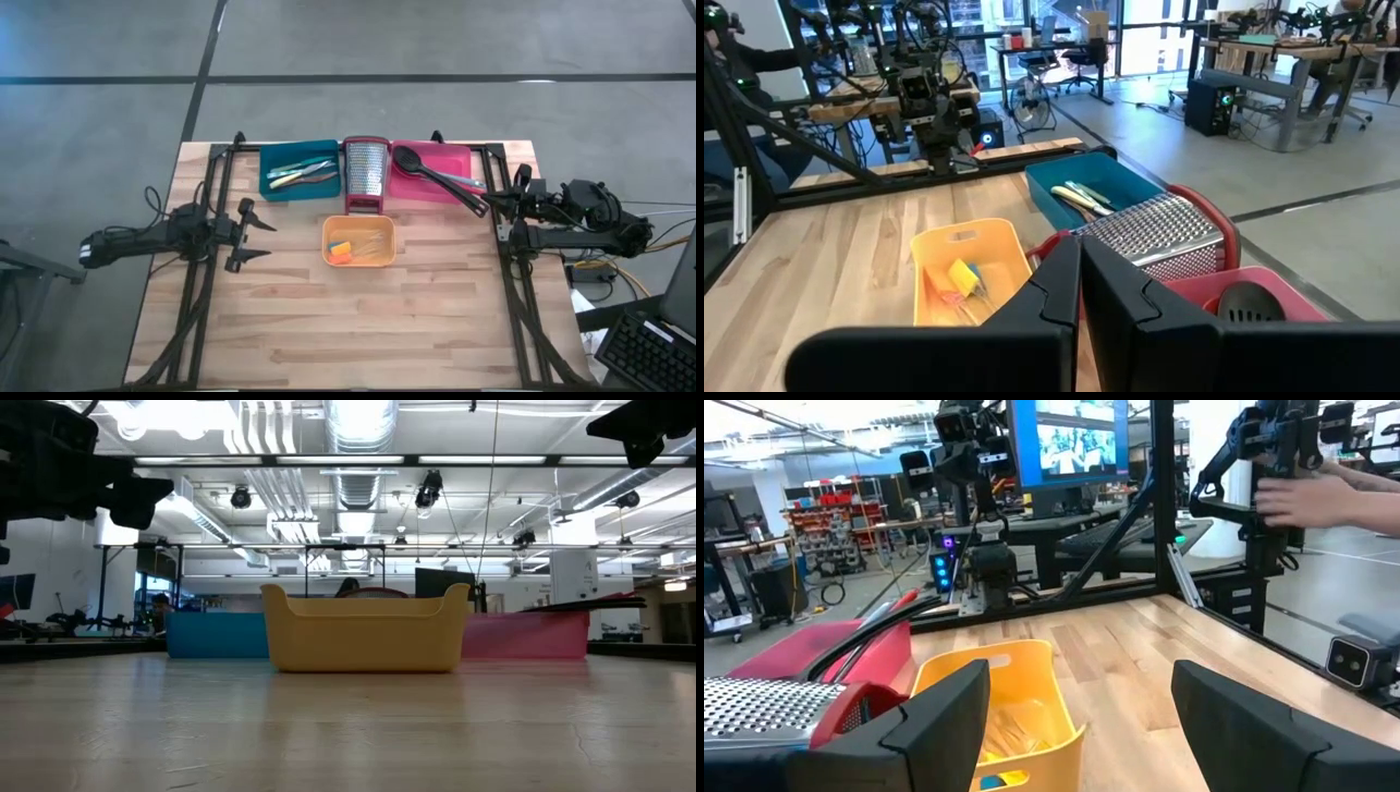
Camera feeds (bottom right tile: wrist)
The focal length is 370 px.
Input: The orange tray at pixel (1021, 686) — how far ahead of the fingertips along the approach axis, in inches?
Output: About 11.3 in
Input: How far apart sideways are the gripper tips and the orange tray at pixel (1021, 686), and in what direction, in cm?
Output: Left 4.3 cm
